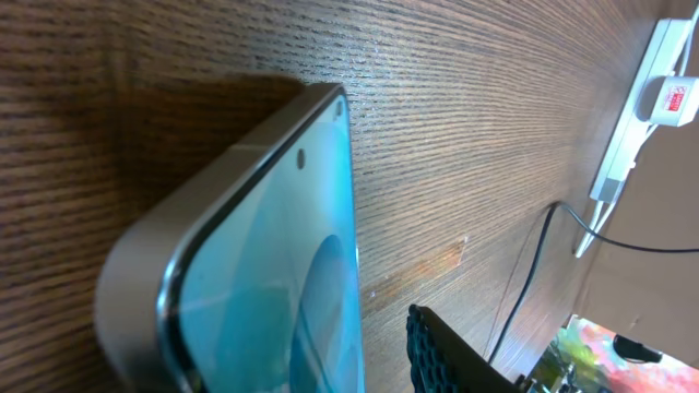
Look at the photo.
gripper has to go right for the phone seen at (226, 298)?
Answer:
no
